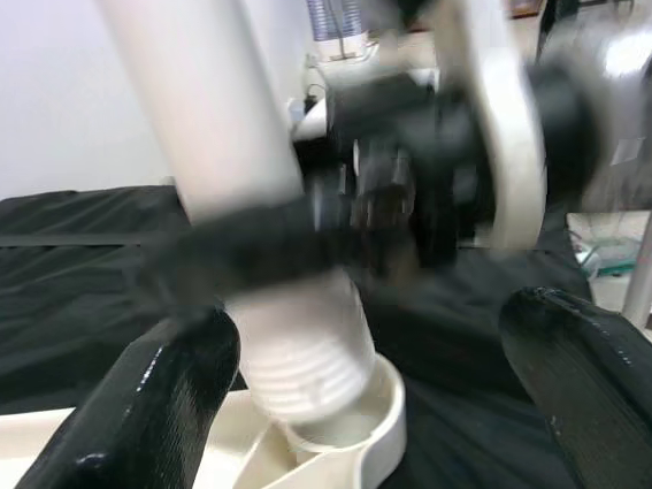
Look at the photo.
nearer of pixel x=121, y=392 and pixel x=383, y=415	pixel x=121, y=392
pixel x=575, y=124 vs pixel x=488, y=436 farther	pixel x=488, y=436
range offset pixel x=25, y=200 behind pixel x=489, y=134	44.2 cm
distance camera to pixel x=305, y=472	19.3 cm
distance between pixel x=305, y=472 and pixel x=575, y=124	16.3 cm
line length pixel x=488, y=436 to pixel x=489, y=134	16.7 cm
